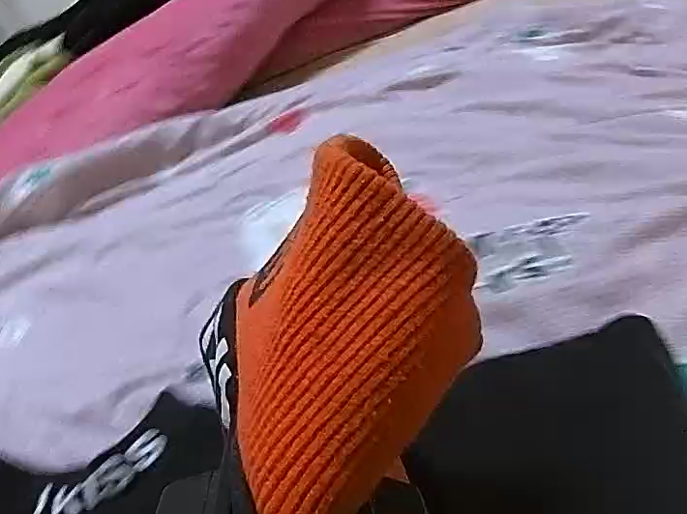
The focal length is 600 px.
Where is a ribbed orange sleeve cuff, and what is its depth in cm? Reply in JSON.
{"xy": [352, 349], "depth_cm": 8.3}
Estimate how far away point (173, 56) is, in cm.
70.8
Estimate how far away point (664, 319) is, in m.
0.240
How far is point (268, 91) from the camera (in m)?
0.771
